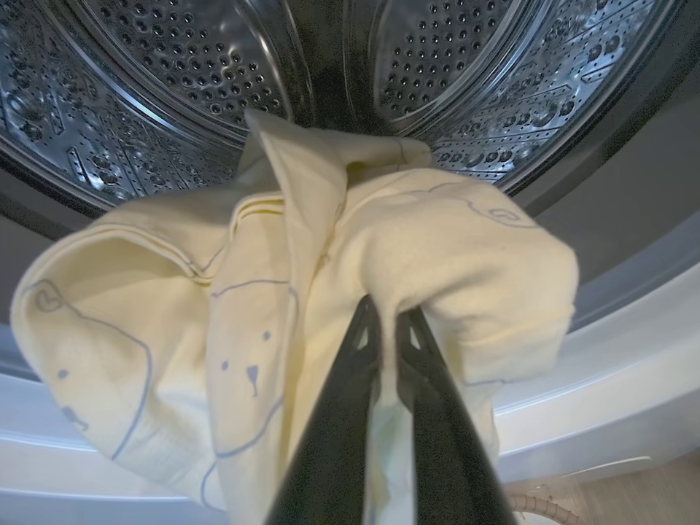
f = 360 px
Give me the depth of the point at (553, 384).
It's roughly 6.5 in from the lens.
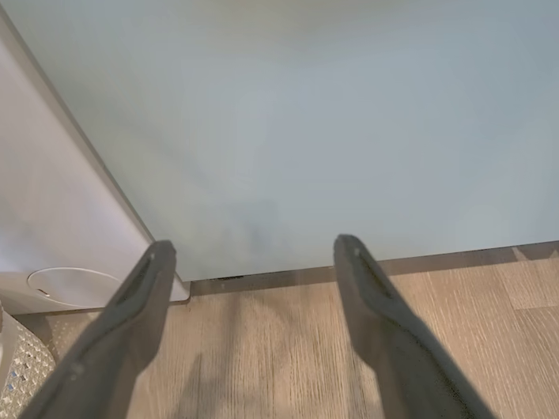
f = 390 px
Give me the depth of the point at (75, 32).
It's roughly 7.4 in from the lens.
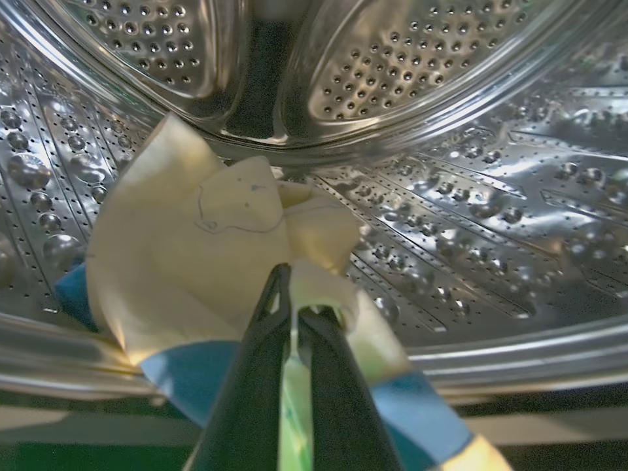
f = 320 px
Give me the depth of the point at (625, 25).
It's roughly 8.6 in from the lens.
